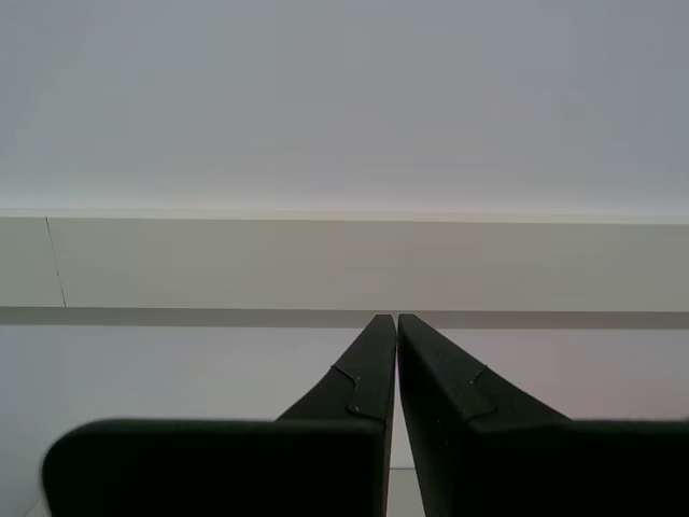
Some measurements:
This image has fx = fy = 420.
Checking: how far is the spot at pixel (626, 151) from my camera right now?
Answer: Around 51.4 cm
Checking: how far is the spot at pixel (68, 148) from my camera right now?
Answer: Around 50.6 cm
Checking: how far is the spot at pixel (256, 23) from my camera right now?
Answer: Around 46.5 cm
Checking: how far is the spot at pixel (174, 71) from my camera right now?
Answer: Around 48.0 cm
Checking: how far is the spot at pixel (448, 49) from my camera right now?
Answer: Around 47.5 cm
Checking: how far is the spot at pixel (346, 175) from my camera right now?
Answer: Around 52.1 cm
